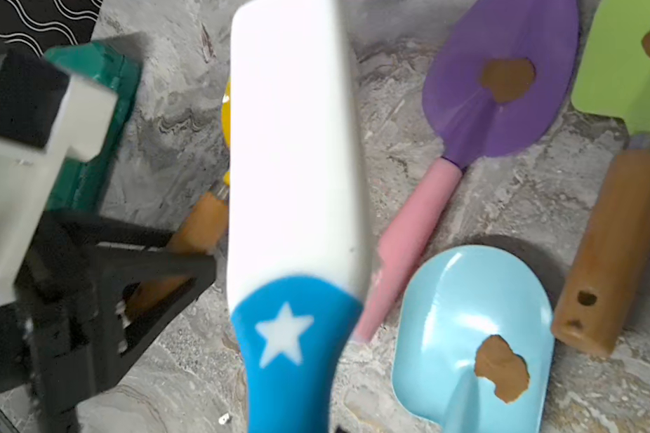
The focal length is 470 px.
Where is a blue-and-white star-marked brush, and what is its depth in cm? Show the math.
Pixel: (300, 245)
Edge pixels: (227, 300), (362, 303)
Apparent size = √((362 − 227)² + (303 − 300)²) = 135 px
Actual size ≈ 2.9 cm
Depth = focal length × actual size ÷ apparent size = 470 × 2.9 ÷ 135 = 10.1 cm
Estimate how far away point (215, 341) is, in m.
0.356
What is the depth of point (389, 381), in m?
0.260
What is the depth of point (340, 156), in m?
0.107
